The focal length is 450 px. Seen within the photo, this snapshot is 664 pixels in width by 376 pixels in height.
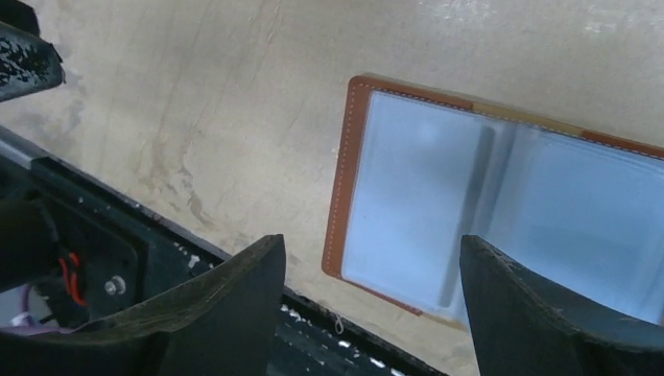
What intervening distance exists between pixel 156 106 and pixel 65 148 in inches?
4.13

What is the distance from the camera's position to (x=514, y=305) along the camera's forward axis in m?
0.091

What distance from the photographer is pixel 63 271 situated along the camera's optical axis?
1.147 ft

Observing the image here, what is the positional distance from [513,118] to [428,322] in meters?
0.107

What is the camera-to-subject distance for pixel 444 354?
0.221 m

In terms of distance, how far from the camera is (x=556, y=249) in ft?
0.555

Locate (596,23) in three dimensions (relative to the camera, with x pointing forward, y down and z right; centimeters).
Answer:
(15.4, -6.0, 9.7)

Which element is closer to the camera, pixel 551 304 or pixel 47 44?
pixel 551 304

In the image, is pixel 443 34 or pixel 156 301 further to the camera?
pixel 443 34

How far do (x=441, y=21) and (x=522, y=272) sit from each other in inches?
4.67

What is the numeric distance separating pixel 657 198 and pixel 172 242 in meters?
0.264

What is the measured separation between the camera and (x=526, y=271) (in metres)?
0.105

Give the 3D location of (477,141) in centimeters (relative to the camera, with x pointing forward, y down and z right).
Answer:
(17.9, -1.9, 5.9)

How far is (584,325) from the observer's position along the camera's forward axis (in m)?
0.072

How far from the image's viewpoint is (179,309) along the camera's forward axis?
8.6cm

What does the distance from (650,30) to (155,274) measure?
1.004 feet

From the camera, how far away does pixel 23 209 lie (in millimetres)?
334

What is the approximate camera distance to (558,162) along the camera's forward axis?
0.161 meters

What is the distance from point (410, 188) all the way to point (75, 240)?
260 mm

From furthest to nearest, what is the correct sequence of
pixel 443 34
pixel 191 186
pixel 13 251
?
1. pixel 13 251
2. pixel 191 186
3. pixel 443 34

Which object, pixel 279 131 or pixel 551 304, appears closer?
pixel 551 304

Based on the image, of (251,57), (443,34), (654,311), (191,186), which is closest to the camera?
(654,311)

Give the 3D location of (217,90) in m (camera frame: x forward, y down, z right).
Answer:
(0.255, -0.054, -0.062)
